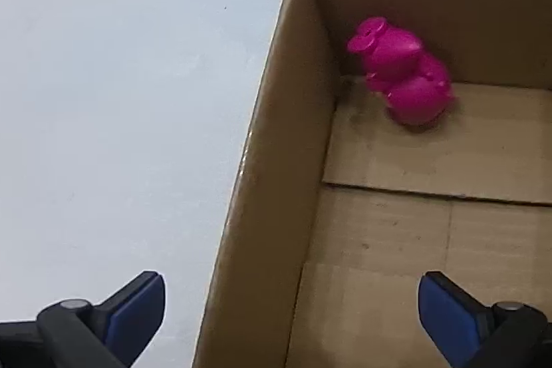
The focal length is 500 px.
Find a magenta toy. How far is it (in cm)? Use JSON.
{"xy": [411, 79], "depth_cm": 22.8}
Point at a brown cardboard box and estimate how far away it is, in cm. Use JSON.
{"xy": [533, 193], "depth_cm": 22.4}
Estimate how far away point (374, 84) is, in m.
0.233
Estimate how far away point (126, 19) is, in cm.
38.1
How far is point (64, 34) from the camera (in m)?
0.402
